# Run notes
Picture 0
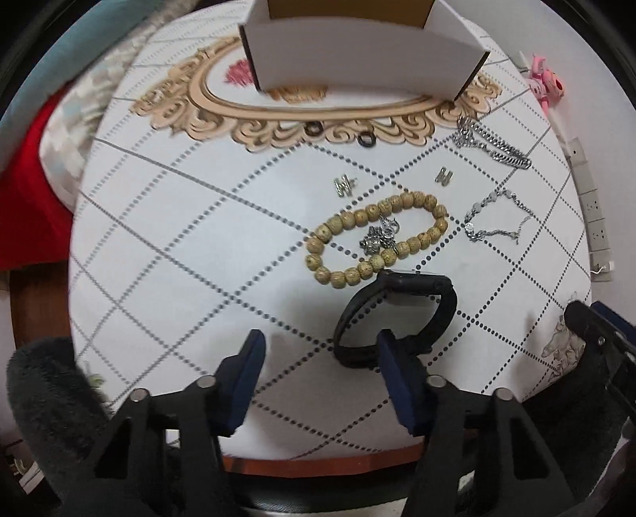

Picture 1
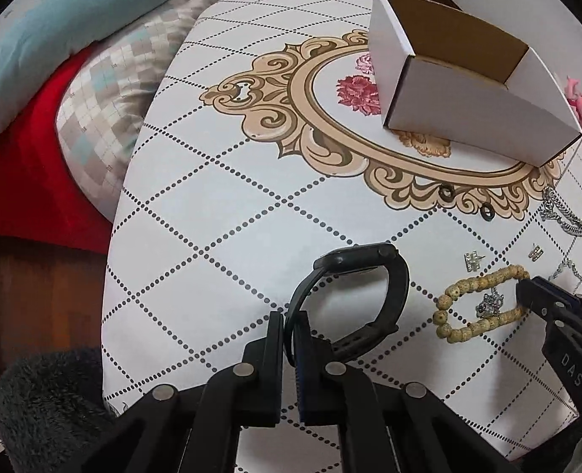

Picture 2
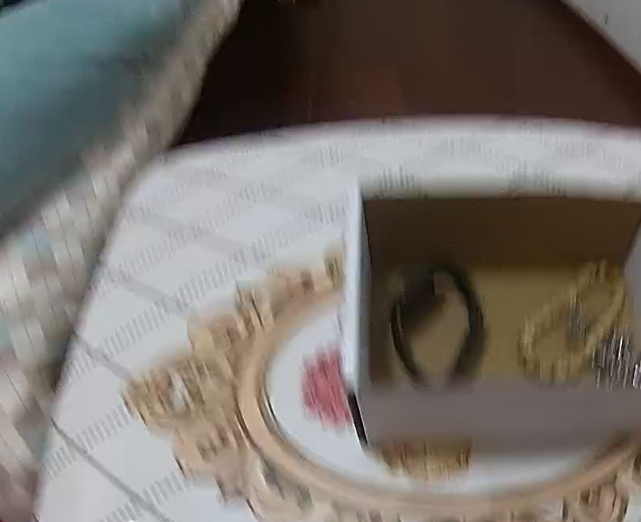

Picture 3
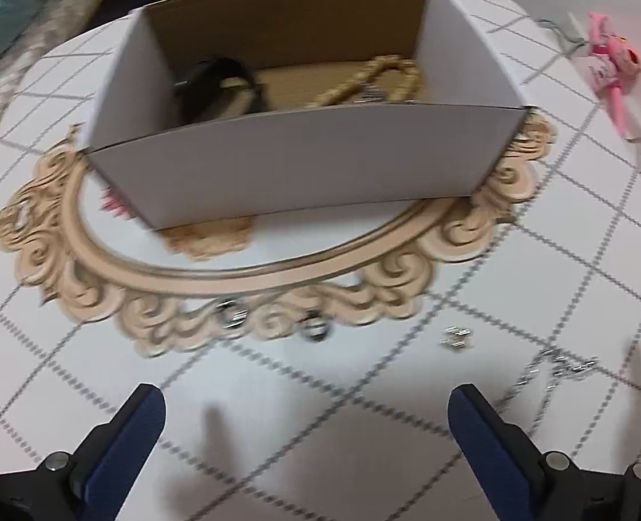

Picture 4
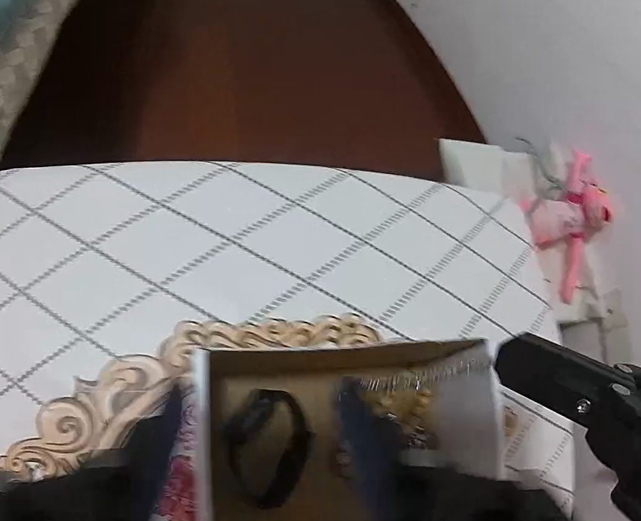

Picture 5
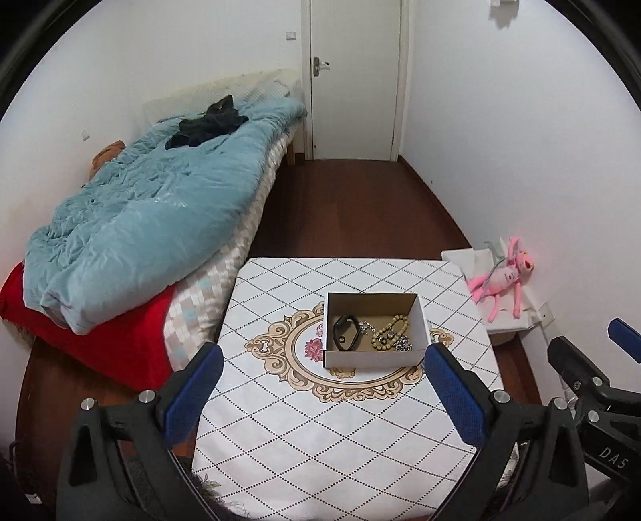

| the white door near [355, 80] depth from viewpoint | 163.5 centimetres. |
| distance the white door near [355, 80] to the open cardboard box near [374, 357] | 219.8 centimetres. |
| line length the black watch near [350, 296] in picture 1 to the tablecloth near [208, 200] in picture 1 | 11.1 centimetres. |
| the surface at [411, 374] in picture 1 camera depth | 13.1 centimetres. |
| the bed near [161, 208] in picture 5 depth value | 47.4 centimetres. |
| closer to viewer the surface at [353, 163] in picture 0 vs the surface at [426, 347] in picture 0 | The surface at [426, 347] in picture 0. |
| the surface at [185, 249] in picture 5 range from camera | 47.0 centimetres. |
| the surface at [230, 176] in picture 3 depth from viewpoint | 13.7 centimetres. |
